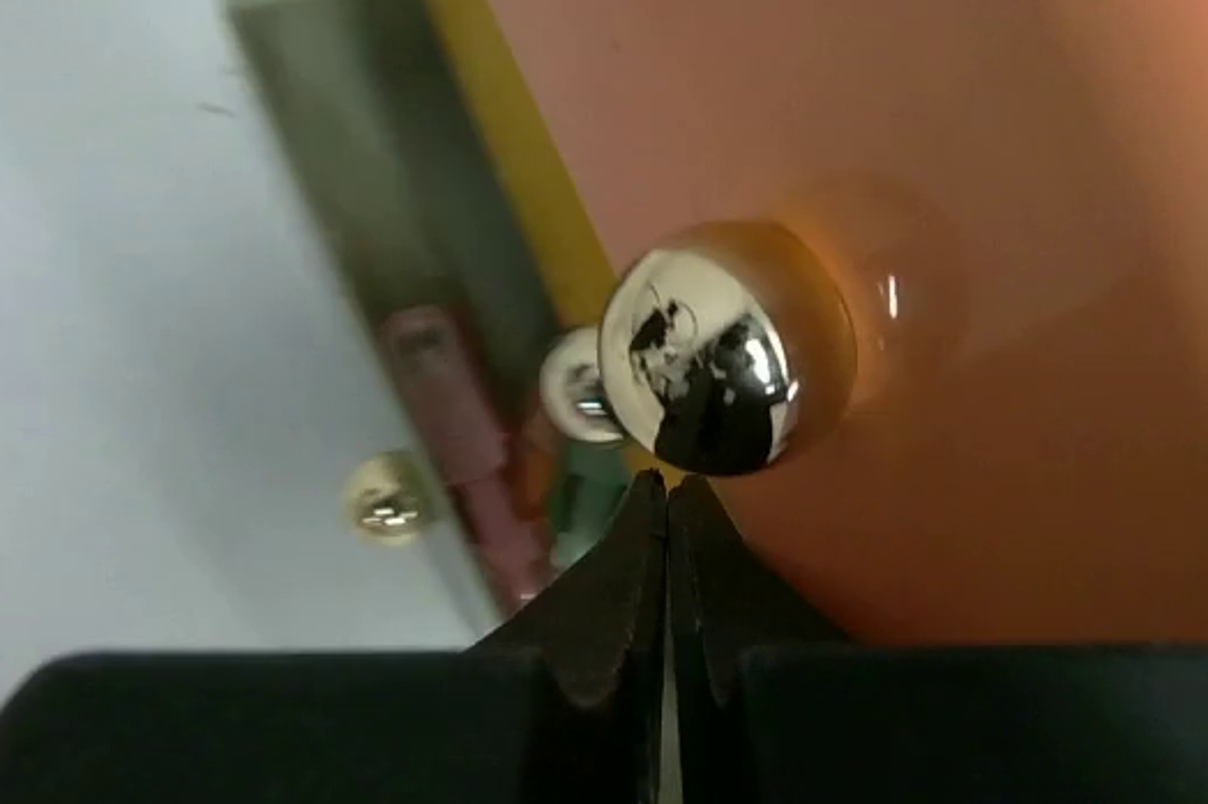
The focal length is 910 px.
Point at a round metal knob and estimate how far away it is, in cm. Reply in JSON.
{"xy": [722, 362], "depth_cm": 8.4}
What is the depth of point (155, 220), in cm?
25.9
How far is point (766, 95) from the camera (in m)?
0.08
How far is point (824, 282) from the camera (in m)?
0.08
